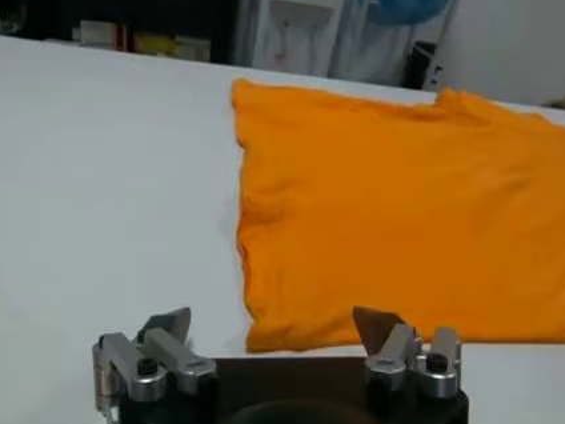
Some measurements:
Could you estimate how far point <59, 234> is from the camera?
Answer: About 279 millimetres.
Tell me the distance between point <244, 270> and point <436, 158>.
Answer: About 299 millimetres.
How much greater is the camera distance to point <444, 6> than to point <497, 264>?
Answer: About 1252 millimetres.
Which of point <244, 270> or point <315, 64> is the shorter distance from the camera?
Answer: Point <244, 270>.
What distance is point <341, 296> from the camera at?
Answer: About 272 millimetres.
